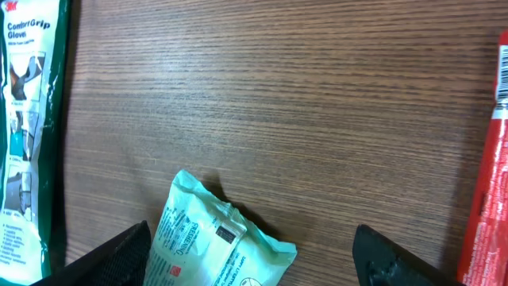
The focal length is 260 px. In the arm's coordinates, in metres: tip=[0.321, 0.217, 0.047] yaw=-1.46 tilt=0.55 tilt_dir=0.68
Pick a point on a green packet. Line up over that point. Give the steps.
Green packet: at (212, 249)
Spot straight below the gripper: (283, 204)
Offset right in the image ~ -0.034 m
Offset up in the image ~ -0.021 m
Image right, in the arm's axes = (cos(yaw), sin(yaw)) = (cos(-1.46), sin(-1.46)) = (0.111, -0.994)
Image up, in the arm's axes = (-sin(yaw), cos(yaw)) = (0.994, 0.111)
Move = offset right * image right + offset up * image up = -0.034 * (0.111, -0.994) + (-0.021) * (0.994, 0.111) = (-0.025, 0.031) m
Target = tip + move = (0.321, 0.217) + (-0.025, 0.031) = (0.296, 0.248) m
Length of the move = sqrt((-0.025)**2 + 0.031**2) = 0.040 m
Already lined up (within 0.02 m)? 0.040 >= 0.02, so no
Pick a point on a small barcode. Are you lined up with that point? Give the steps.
Small barcode: at (502, 88)
Spot straight below the gripper: (283, 204)
Offset right in the image ~ 0.098 m
Offset up in the image ~ 0.059 m
Image right, in the arm's axes = (cos(yaw), sin(yaw)) = (cos(-1.46), sin(-1.46)) = (0.111, -0.994)
Image up, in the arm's axes = (-sin(yaw), cos(yaw)) = (0.994, 0.111)
Move = offset right * image right + offset up * image up = 0.098 * (0.111, -0.994) + 0.059 * (0.994, 0.111) = (0.070, -0.091) m
Target = tip + move = (0.321, 0.217) + (0.070, -0.091) = (0.391, 0.126) m
Length of the move = sqrt(0.070**2 + (-0.091)**2) = 0.115 m
Lined up (within 0.02 m)? 0.115 >= 0.02, so no
